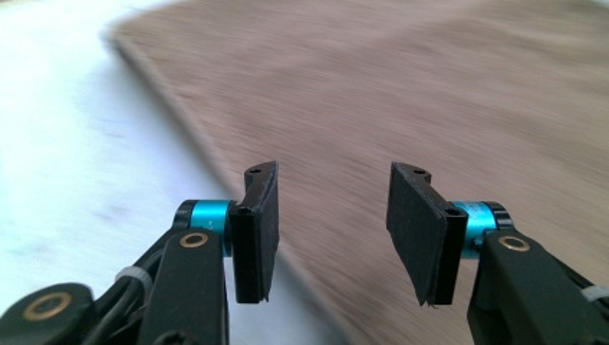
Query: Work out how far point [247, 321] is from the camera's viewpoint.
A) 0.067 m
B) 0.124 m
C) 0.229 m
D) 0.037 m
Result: B) 0.124 m
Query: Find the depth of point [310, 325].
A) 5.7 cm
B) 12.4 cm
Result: B) 12.4 cm
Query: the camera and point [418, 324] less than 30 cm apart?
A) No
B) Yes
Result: B) Yes
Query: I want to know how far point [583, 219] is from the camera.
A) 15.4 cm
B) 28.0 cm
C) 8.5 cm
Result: A) 15.4 cm
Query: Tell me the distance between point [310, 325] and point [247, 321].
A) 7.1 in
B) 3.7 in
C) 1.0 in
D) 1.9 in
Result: C) 1.0 in
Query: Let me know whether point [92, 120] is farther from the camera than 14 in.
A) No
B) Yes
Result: A) No
